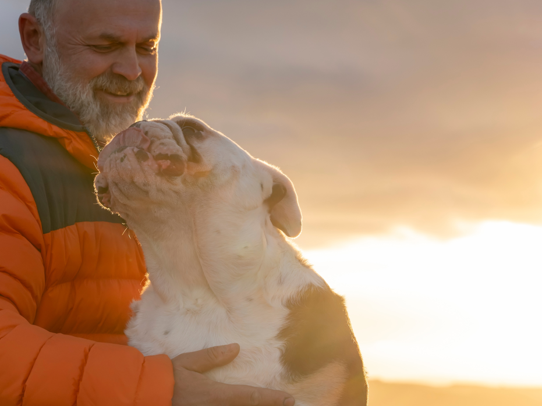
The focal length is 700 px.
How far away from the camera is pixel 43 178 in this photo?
10.5ft

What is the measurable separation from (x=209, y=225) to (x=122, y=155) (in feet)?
1.84

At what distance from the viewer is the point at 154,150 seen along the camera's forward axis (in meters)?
3.28

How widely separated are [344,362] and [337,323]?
19 cm

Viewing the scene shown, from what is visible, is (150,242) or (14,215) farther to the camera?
(150,242)

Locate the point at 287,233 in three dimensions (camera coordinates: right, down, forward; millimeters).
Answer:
(88, 164, 3825)

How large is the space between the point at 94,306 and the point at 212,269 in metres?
0.61

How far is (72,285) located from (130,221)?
42 cm

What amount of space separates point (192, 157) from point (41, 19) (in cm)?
145

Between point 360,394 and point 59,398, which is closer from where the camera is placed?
point 59,398

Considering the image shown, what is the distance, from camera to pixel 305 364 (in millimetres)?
3360

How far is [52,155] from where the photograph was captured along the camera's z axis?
3.36 m

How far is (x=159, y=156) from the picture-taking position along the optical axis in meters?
3.29

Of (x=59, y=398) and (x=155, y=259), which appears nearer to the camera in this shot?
(x=59, y=398)

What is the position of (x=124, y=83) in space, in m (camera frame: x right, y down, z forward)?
(-0.86, -0.71, 4.08)

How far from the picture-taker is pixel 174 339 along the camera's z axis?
3359mm

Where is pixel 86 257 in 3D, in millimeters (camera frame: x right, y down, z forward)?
(-892, 267, 3340)

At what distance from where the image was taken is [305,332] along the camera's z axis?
11.2ft

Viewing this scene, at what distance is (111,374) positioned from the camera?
106 inches

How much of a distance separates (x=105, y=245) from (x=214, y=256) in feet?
1.80

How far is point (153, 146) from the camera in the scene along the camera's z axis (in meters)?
3.30
